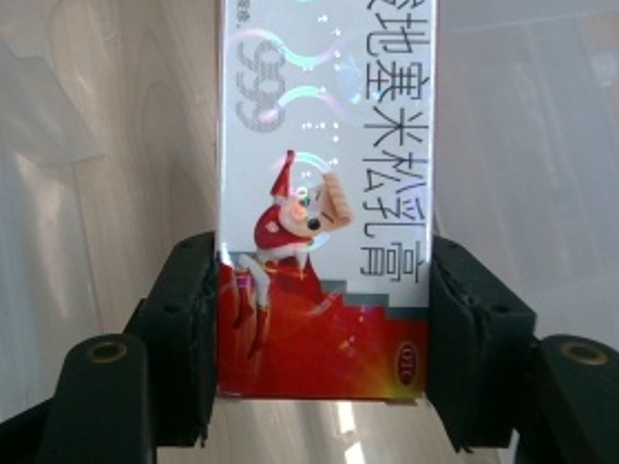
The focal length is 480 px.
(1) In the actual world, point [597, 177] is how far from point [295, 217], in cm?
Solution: 24.8 cm
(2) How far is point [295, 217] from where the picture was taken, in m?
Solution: 0.091 m
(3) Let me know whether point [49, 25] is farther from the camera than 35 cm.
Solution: no
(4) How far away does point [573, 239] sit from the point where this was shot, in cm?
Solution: 26.8 cm
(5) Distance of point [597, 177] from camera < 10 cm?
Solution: no
